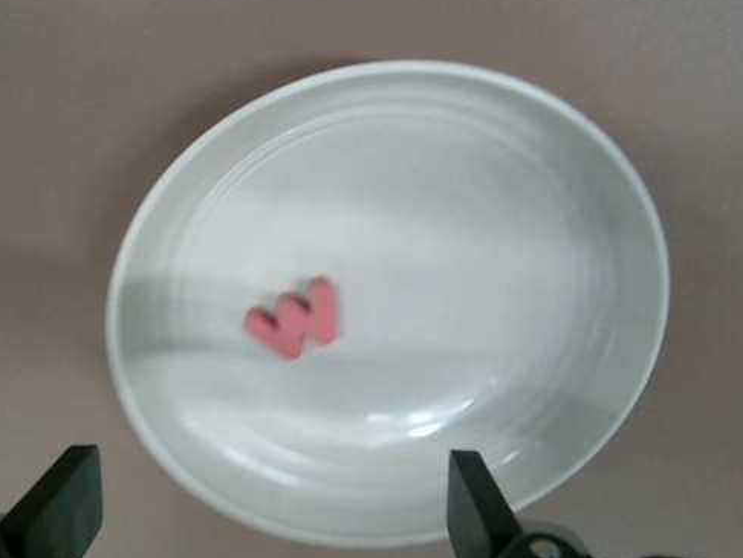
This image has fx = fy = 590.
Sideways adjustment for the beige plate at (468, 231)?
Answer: Right 2.6 inches
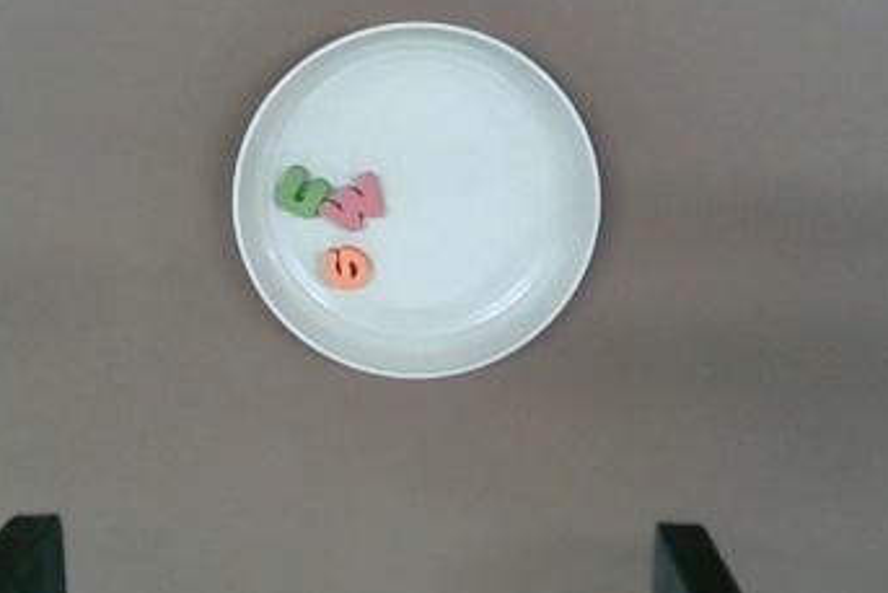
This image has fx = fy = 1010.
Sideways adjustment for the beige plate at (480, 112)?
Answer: Right 1.6 inches
